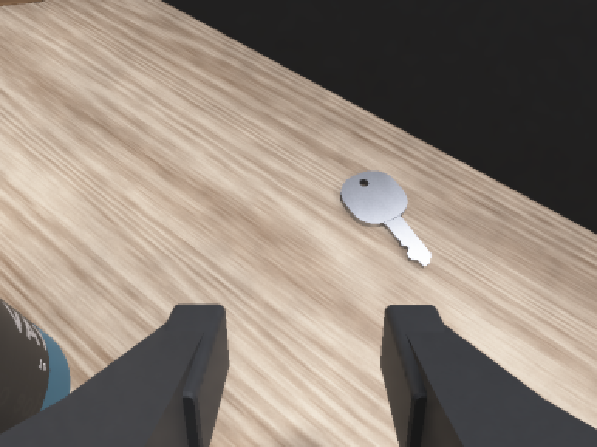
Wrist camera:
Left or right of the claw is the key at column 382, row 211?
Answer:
right
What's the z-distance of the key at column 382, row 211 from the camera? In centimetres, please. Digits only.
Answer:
17
